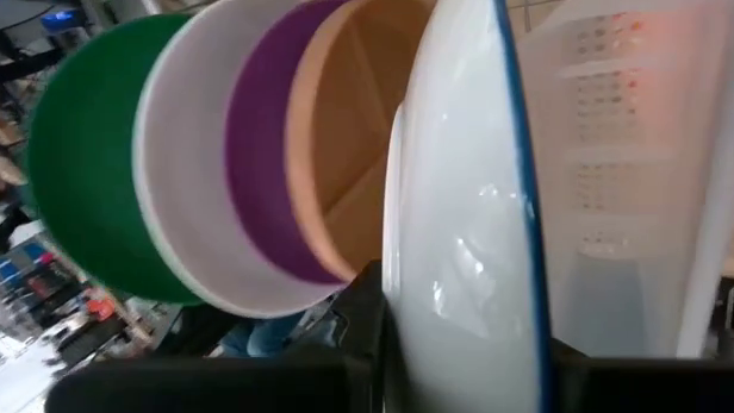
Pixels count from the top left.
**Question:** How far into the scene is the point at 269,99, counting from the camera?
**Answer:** 21.2 cm.

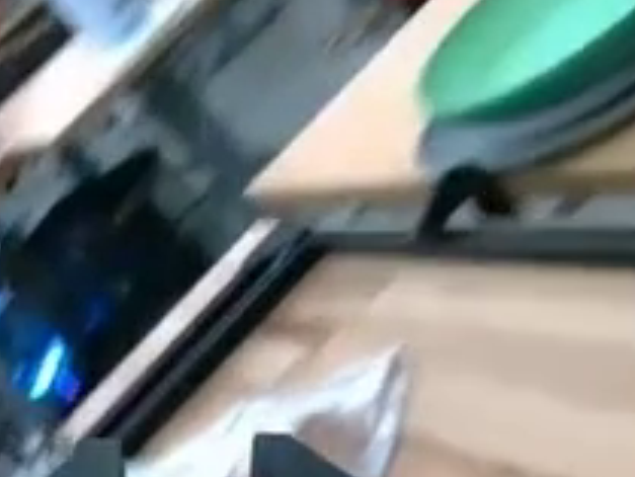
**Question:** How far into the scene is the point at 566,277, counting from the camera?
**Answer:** 65.3 cm.

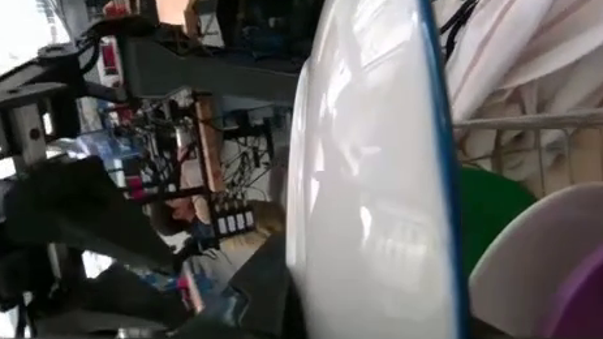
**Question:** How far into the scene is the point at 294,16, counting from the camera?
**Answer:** 248.1 cm.

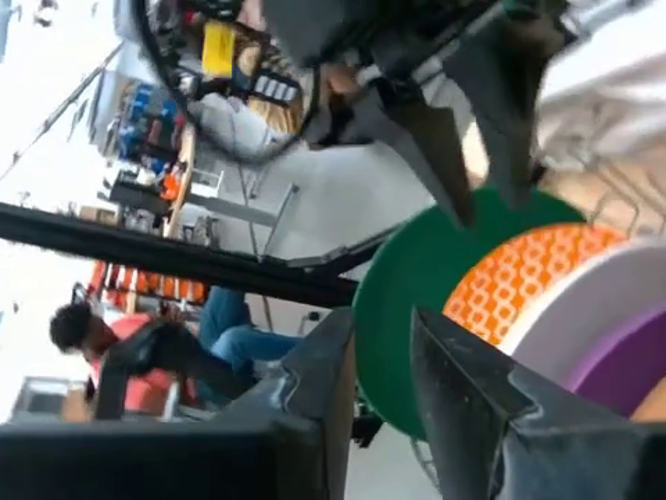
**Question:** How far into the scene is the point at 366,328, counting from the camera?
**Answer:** 41.0 cm.

